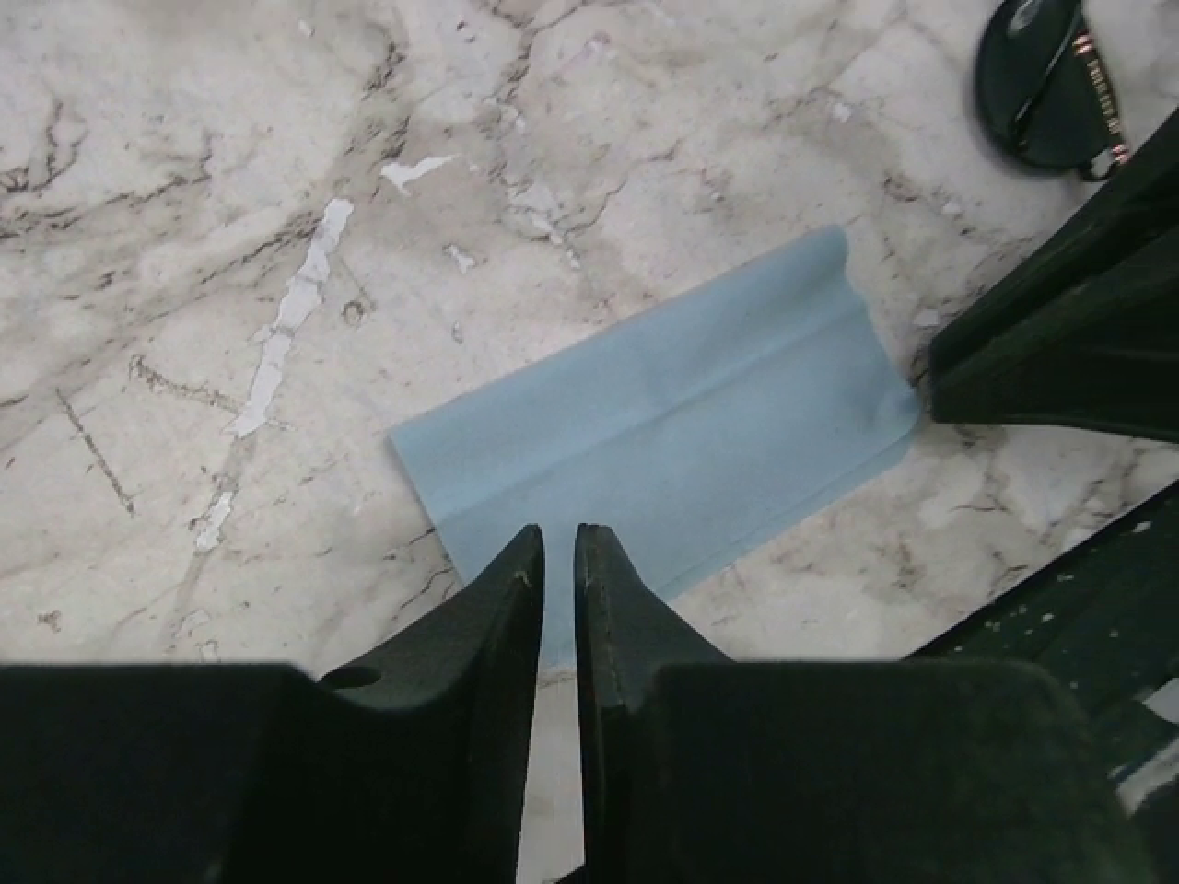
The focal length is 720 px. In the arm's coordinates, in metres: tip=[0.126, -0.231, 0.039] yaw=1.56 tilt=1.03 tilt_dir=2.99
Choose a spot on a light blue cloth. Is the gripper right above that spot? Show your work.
Light blue cloth: at (719, 415)
Going straight down, the gripper lands at: (537, 543)
Offset right in the image ≈ 0.050 m
Offset up in the image ≈ 0.035 m
Image right, in the arm's axes = (cos(yaw), sin(yaw)) = (cos(1.56), sin(1.56)) = (0.011, 1.000)
Image up, in the arm's axes = (-sin(yaw), cos(yaw)) = (-1.000, 0.011)
Move = offset right * image right + offset up * image up = 0.050 * (0.011, 1.000) + 0.035 * (-1.000, 0.011) = (-0.034, 0.050) m
Goal = tip + move = (0.126, -0.231) + (-0.034, 0.050) = (0.092, -0.181) m
Distance to move = sqrt((-0.034)^2 + 0.050^2) = 0.060 m
Lined up (within 0.02 m)? 0.060 >= 0.02, so no
